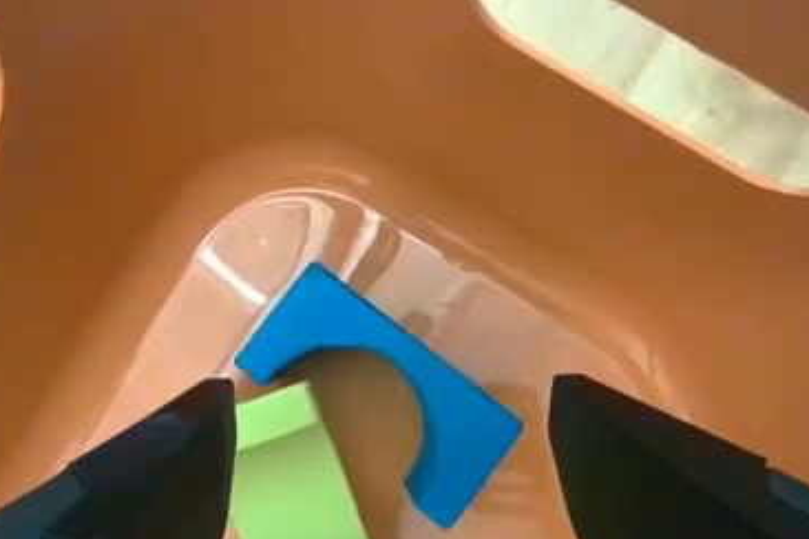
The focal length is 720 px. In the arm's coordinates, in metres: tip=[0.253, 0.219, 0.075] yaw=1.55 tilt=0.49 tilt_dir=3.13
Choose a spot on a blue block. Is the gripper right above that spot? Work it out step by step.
Blue block: at (326, 319)
Going straight down, the gripper lands at: (370, 412)
Offset right in the picture ≈ -0.011 m
Offset up in the picture ≈ 0.021 m
Picture right, in the arm's axes = (cos(yaw), sin(yaw)) = (cos(1.55), sin(1.55)) = (0.021, 1.000)
Picture up, in the arm's axes = (-sin(yaw), cos(yaw)) = (-1.000, 0.021)
Move = offset right * picture right + offset up * picture up = -0.011 * (0.021, 1.000) + 0.021 * (-1.000, 0.021) = (-0.021, -0.011) m
New position = tip + move = (0.253, 0.219) + (-0.021, -0.011) = (0.232, 0.208) m
Length of the move = sqrt((-0.021)^2 + (-0.011)^2) = 0.024 m
Lined up (within 0.02 m)? 0.024 >= 0.02, so no
